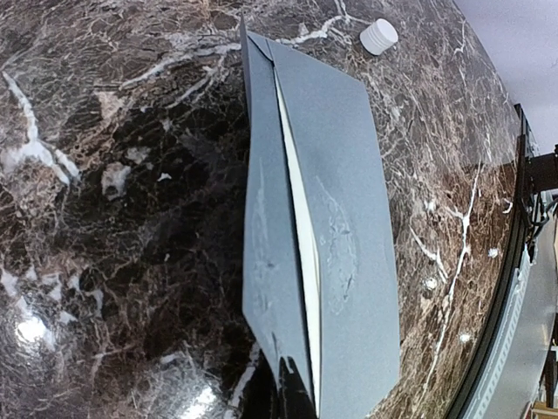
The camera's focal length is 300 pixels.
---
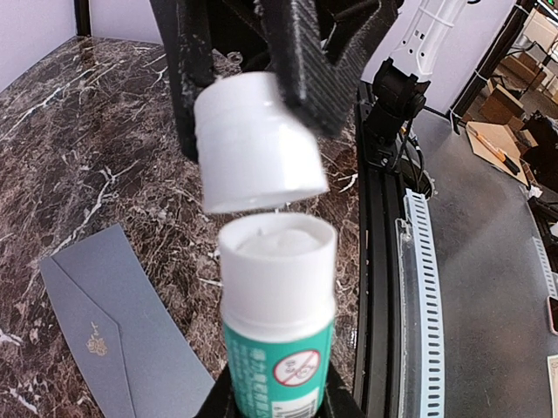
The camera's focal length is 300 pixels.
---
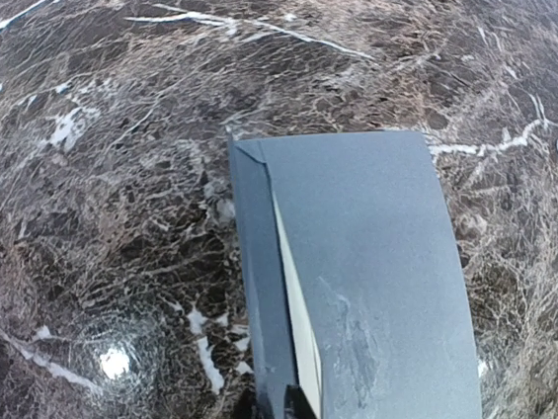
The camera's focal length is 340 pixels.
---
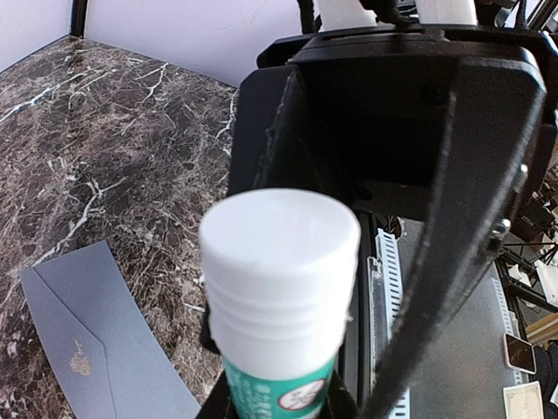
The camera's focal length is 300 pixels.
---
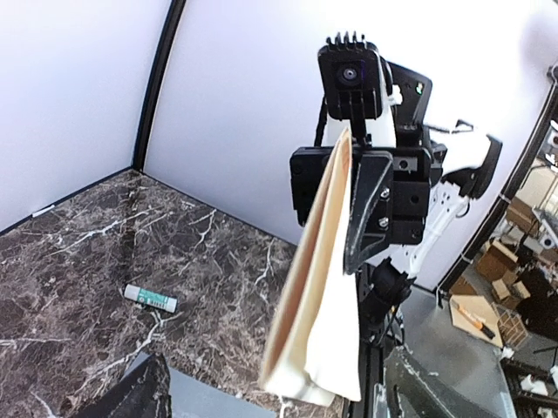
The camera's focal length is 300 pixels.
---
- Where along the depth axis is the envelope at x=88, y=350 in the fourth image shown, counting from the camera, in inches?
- 8.8 inches
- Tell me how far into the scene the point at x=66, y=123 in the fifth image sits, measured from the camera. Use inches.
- 21.2 inches
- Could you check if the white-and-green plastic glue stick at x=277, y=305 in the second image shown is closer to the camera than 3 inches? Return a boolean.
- True
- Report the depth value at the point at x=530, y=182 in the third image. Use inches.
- 7.2 inches
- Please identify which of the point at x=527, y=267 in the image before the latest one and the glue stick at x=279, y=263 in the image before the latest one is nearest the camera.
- The glue stick at x=279, y=263 in the image before the latest one
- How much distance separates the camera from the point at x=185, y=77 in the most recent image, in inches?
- 29.8 inches
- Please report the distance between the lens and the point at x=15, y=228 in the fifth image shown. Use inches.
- 17.8 inches
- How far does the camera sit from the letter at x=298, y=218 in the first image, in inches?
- 5.2 inches
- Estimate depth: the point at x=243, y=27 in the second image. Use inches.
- 3.7 inches
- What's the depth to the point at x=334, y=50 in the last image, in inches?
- 5.8 inches
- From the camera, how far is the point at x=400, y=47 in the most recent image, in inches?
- 22.9 inches
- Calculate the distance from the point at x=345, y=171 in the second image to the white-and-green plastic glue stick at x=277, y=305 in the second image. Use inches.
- 16.6 inches
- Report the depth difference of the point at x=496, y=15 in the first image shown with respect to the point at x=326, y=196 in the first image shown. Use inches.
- 9.3 inches
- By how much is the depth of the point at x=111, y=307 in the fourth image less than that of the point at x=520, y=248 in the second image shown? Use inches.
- 7.5 inches
